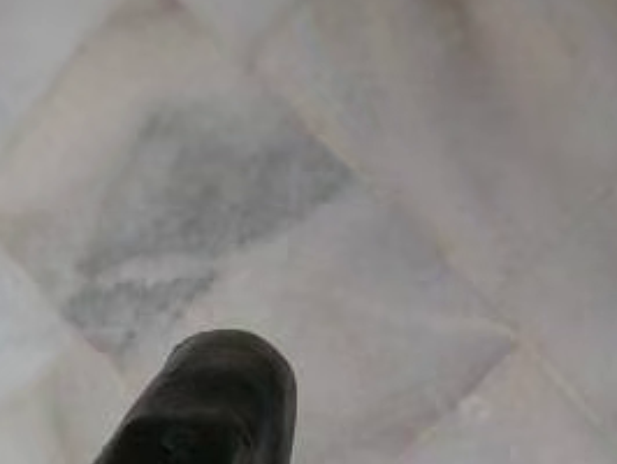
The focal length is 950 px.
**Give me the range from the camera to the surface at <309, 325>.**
27.9 inches

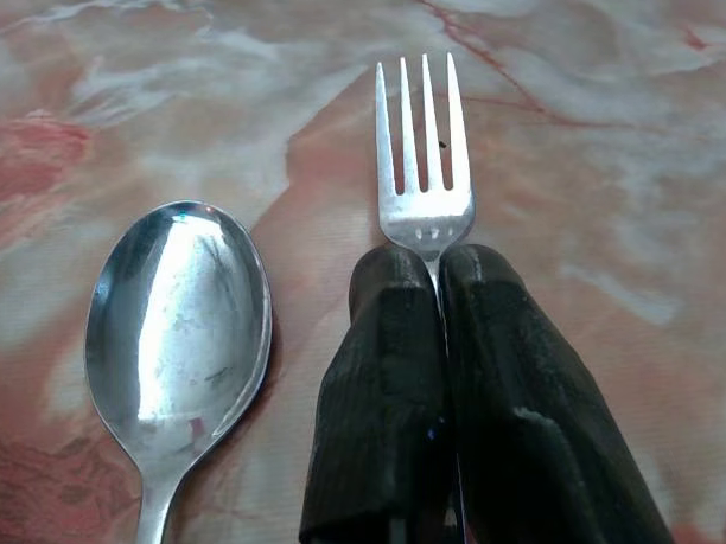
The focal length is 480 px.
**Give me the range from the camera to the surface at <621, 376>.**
4.4 inches

